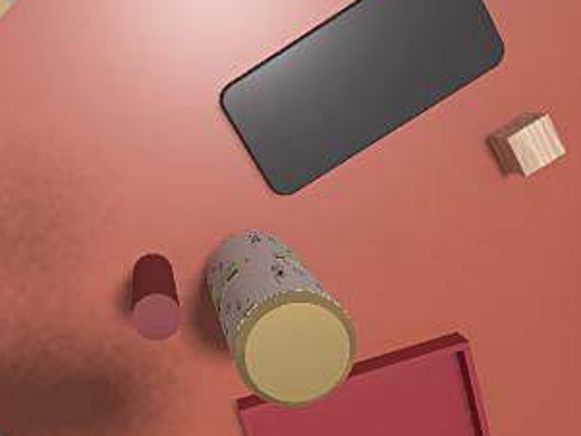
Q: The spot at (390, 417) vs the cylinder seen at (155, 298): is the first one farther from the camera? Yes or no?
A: yes
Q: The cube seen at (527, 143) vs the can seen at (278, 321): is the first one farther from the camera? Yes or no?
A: yes
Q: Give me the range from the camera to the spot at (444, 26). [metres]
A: Close to 0.437 metres.
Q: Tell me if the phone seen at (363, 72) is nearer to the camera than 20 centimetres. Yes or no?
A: no
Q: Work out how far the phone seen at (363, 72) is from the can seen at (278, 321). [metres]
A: They're about 0.175 metres apart.
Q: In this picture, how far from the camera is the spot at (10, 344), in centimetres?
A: Somewhere near 42.9 centimetres.
